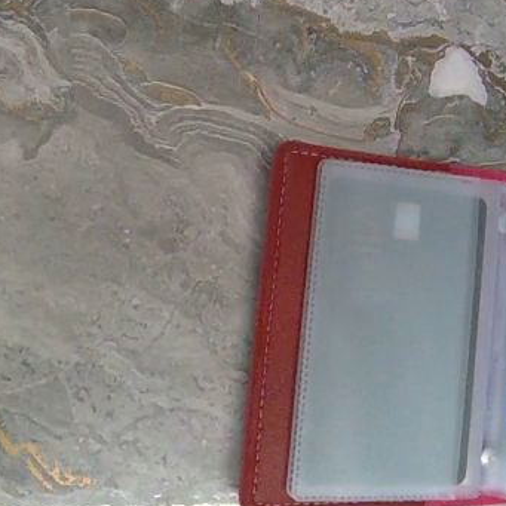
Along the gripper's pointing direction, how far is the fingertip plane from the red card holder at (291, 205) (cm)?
7.7 cm along the approach axis.
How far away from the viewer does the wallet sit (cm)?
Estimated at 17.6 cm.
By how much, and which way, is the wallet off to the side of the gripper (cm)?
Roughly 5.9 cm right.
